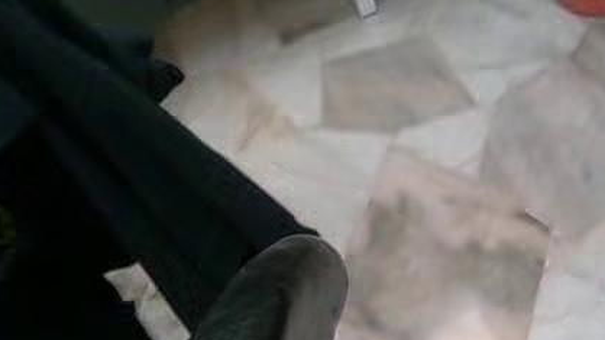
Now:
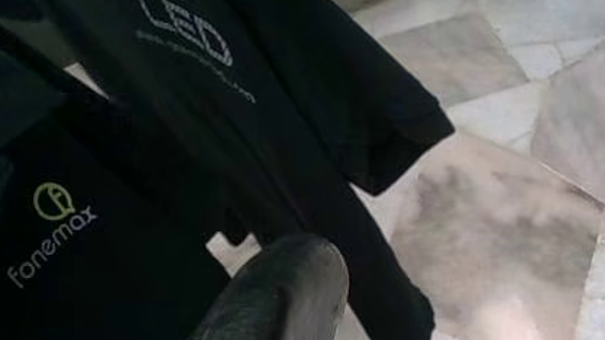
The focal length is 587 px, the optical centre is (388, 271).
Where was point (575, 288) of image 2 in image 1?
[523, 313]
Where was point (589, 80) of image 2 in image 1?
[534, 105]
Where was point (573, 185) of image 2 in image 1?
[521, 210]
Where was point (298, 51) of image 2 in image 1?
moved
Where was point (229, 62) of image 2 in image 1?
moved
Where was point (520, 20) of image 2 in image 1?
[467, 45]
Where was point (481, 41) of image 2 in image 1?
[429, 65]
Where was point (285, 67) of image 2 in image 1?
moved
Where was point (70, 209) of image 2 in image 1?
moved
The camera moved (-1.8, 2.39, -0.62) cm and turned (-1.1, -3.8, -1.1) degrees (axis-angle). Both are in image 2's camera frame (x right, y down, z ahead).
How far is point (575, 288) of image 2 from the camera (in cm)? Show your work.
In image 1: (523, 313)
Lens distortion: small
Corrected for the turn = (523, 313) rotated by (1.1, 3.8, 1.1) degrees = (564, 305)
Shift in y = 305 - 288 = 17 px
Pixels from centre = 305 - 271 = 34 px
Depth = (focal length * move down - pixels from centre * move ahead) / shift = (587 * 2.39 - 34 * (-0.62)) / 17 = (1402.93 - (-21.08)) / 17 = 1424.01 / 17 = 83.8 cm
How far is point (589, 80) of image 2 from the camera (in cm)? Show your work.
In image 1: (534, 105)
Lens distortion: small
Corrected for the turn = (534, 105) rotated by (1.1, 3.8, 1.1) degrees = (580, 93)
Shift in y = 93 - 80 = 13 px
Pixels from centre = 93 - 271 = -178 px
Depth = (focal length * move down - pixels from centre * move ahead) / shift = (587 * 2.39 - (-178) * (-0.62)) / 13 = (1402.93 - 110.36) / 13 = 1292.57 / 13 = 99.4 cm
